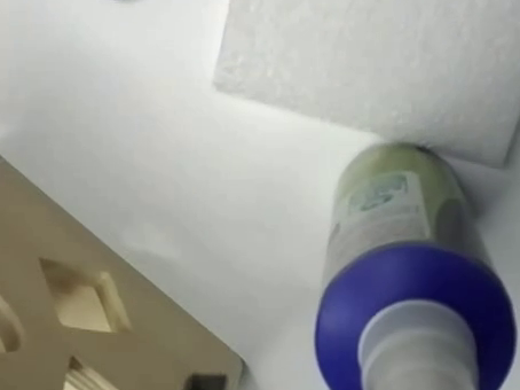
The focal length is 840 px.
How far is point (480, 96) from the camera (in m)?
0.312
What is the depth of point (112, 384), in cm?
28.5
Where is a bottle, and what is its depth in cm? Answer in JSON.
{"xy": [414, 321], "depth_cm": 19.3}
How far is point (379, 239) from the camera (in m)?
0.215
